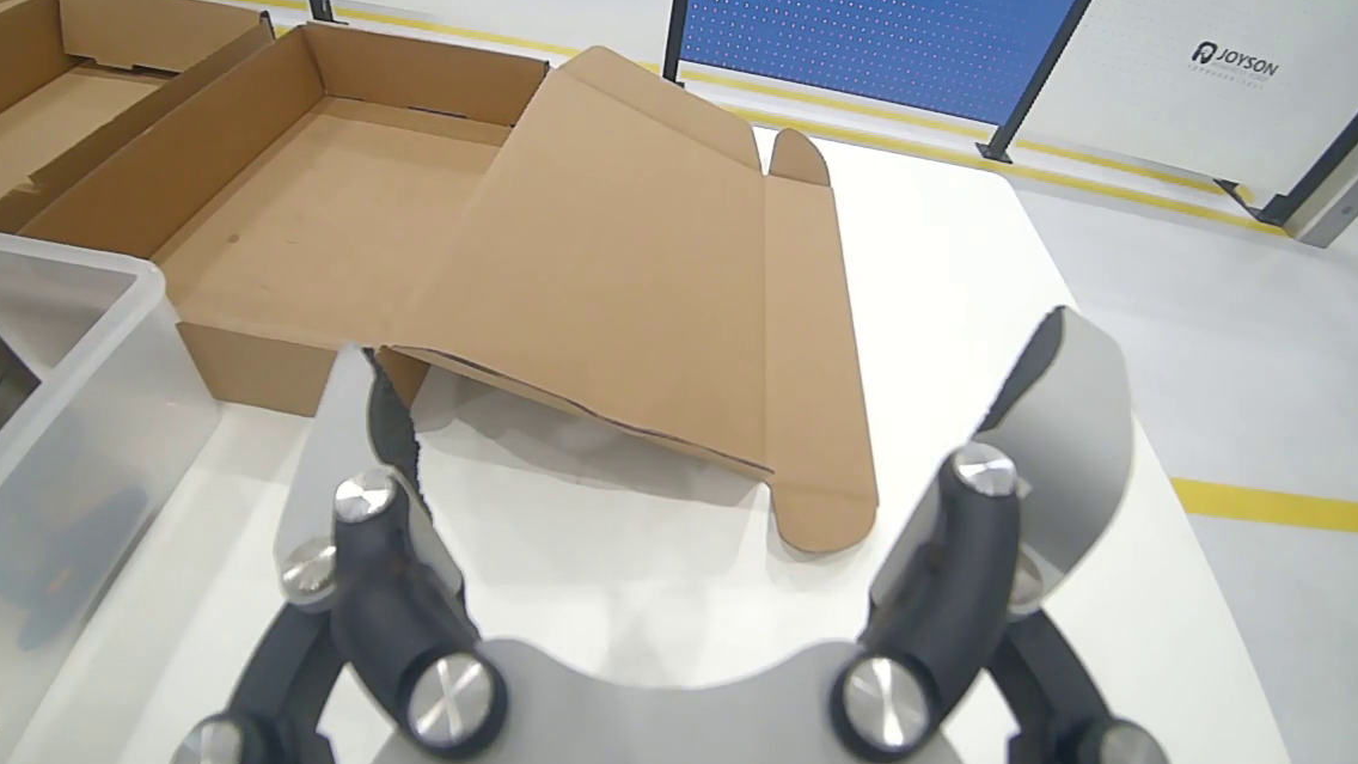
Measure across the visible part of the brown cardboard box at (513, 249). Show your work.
Real size ≈ 48.1 cm
Endpoints: (124, 147), (854, 339)
Apparent size = √((854 - 124)² + (339 - 147)²) = 755 px
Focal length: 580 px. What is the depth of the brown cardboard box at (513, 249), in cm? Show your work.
Distance from the camera = focal length × real size / apparent size = 580 × 48.1 / 755 = 37.0 cm
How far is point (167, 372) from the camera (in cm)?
24.0
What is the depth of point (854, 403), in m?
0.356
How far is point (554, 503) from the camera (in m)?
0.287
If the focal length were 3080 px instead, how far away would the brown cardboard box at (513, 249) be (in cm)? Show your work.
Distance from the camera = focal length × real size / apparent size = 3080 × 48.1 / 755 = 196.2 cm
